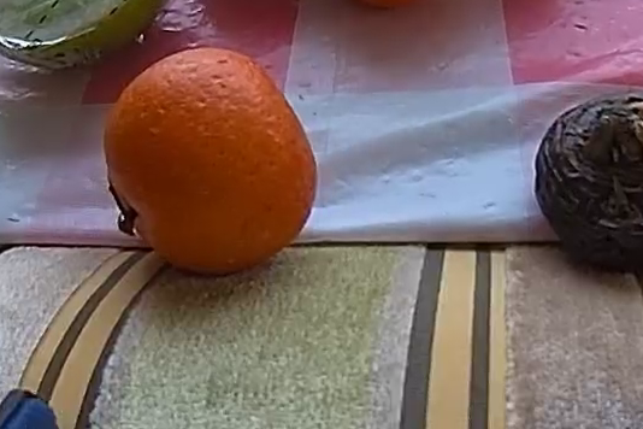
For a two-finger grasp, how wide is the orange @ (206, 156)? (in inches)
roughly 1.5 in
What's the z-distance of the orange @ (206, 156) from the camera? (in inches)
roughly 5.0 in
